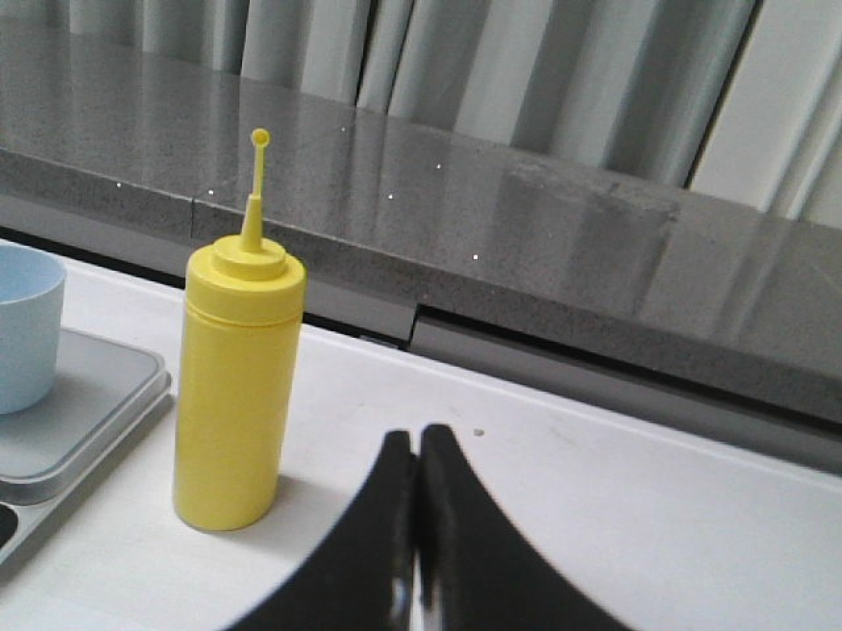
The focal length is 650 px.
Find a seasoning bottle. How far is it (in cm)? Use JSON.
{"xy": [244, 295], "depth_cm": 32.3}
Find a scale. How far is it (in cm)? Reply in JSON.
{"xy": [109, 391], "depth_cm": 42.0}
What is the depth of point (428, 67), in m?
1.112
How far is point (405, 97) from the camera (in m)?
1.124
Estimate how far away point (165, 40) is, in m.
1.191
